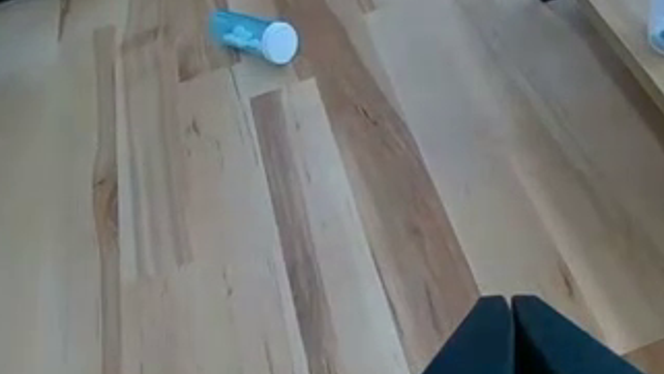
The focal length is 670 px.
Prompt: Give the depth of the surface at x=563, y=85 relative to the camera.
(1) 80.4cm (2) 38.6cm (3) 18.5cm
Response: (2)

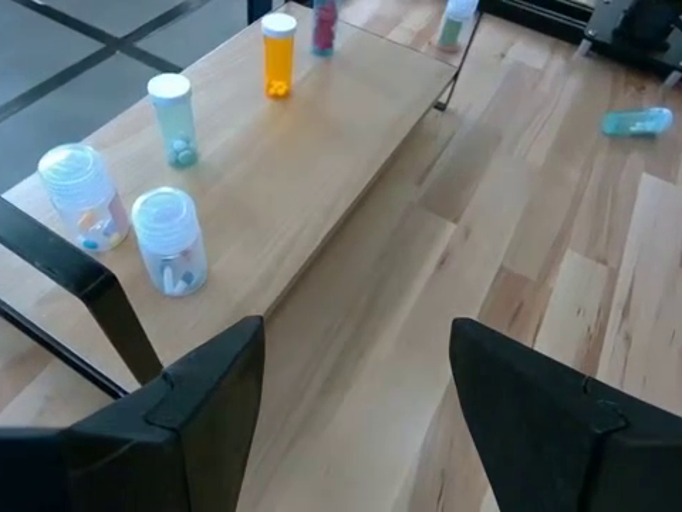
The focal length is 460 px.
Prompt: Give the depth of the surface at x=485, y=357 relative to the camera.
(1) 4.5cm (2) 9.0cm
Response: (2)

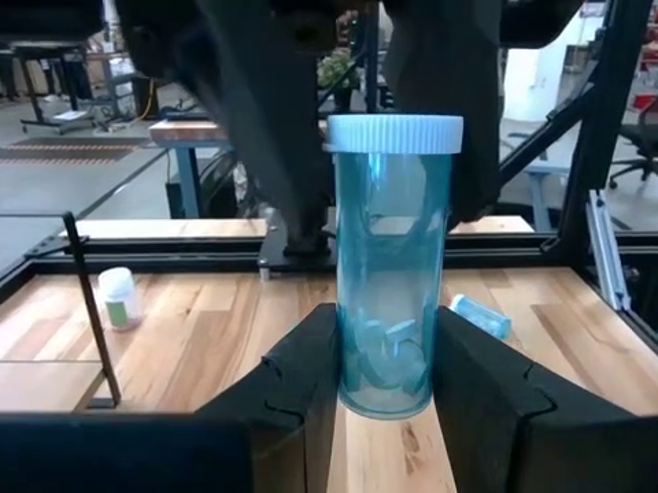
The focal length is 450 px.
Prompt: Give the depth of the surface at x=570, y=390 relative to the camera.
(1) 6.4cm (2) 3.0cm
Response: (1)

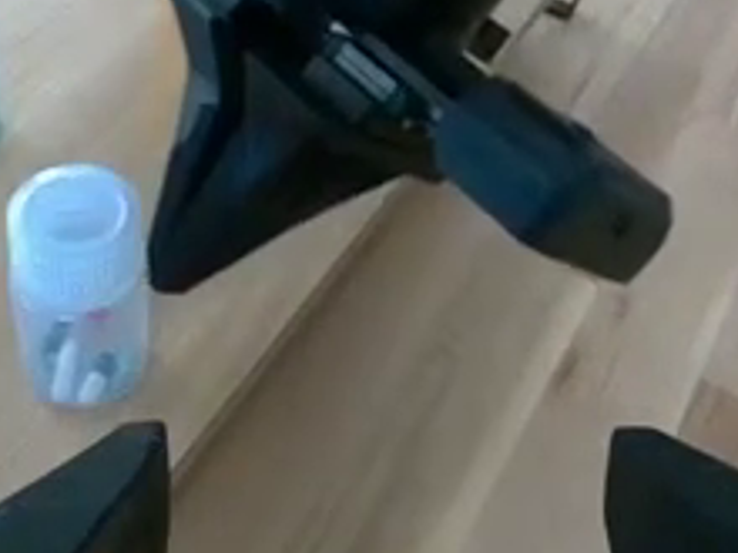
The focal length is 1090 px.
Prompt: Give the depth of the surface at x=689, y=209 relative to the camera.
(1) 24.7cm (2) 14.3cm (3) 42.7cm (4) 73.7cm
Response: (3)

